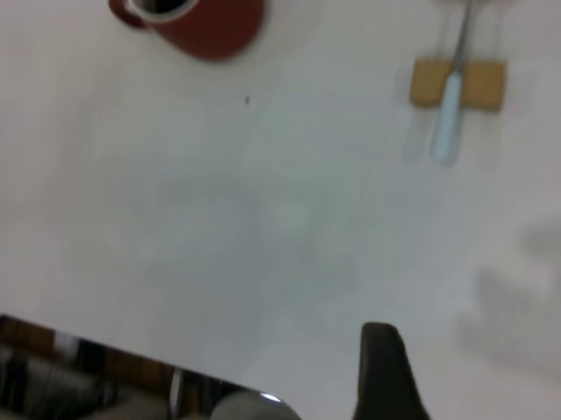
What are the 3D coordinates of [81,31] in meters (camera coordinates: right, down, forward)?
(-0.196, -0.185, 0.545)

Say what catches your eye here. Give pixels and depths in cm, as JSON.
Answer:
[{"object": "blue spoon", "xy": [447, 117], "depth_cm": 37.3}, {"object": "red cup", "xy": [206, 27], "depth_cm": 42.2}]

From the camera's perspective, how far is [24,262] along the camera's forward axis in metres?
0.539

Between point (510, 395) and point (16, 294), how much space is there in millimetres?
456

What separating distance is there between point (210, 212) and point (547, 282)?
270 millimetres

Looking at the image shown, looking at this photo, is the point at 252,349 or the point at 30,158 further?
the point at 30,158

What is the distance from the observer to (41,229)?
1.759ft

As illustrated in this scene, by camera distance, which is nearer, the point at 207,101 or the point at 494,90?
the point at 494,90

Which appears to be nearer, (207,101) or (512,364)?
(512,364)

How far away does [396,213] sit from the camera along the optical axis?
416mm

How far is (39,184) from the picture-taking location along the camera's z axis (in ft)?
1.781

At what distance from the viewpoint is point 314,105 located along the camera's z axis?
0.452 m

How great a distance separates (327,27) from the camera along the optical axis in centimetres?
45.8

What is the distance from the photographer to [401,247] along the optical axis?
0.411 metres

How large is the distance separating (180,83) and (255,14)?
9.7cm

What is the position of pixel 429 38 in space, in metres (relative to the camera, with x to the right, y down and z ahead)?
(0.121, -0.140, 0.426)

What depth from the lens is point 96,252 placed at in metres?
0.511

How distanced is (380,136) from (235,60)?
15.2cm
